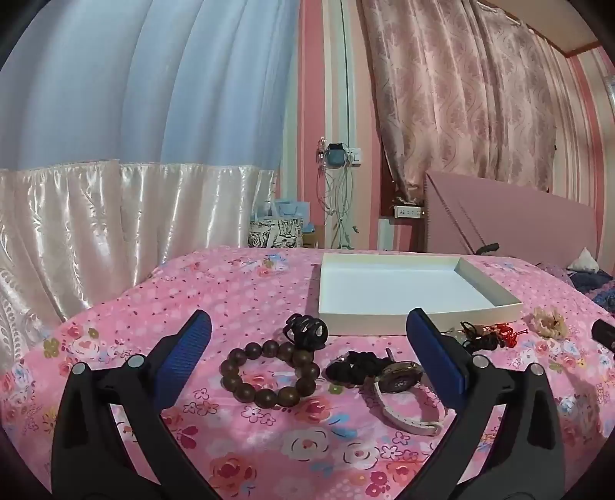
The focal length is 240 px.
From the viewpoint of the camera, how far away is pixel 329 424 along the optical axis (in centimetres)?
15.3

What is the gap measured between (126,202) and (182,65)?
1.191ft

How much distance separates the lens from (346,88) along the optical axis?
1059 mm

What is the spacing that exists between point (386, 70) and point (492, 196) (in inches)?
35.27

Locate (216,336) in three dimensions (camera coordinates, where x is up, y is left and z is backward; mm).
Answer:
(-113, 113, -268)

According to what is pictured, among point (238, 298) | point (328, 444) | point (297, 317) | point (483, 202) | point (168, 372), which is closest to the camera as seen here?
point (168, 372)

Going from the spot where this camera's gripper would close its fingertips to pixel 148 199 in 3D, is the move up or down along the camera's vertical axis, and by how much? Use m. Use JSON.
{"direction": "up", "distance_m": 0.126}

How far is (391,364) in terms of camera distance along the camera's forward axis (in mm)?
184

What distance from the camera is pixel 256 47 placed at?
1.948 feet

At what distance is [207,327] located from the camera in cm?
10.0

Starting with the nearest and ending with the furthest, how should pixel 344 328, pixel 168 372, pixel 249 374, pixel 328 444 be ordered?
pixel 168 372, pixel 328 444, pixel 249 374, pixel 344 328

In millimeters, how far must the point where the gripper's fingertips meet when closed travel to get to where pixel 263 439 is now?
120

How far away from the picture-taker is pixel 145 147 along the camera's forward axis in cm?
34.6

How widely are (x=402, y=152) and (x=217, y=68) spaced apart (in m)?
0.931

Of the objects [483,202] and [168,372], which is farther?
[483,202]

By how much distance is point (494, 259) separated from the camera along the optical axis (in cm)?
52.4

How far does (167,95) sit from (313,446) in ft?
2.041

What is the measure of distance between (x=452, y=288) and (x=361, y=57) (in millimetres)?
1277

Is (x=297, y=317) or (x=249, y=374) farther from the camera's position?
(x=297, y=317)

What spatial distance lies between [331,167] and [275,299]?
96.7cm

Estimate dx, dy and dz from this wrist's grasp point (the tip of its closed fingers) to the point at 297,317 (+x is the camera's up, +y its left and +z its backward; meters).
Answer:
(-0.043, 0.010, -0.121)

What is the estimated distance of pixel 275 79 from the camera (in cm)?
95.6

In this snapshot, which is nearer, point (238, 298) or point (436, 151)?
point (238, 298)

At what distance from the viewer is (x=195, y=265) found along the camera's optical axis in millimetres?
484

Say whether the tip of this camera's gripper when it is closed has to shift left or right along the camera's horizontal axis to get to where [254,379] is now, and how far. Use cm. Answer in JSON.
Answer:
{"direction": "left", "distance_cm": 5.2}

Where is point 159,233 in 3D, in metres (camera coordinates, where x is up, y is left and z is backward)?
(0.030, 0.361, -0.503)

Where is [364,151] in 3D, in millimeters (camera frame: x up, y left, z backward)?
(489, -298, -1140)
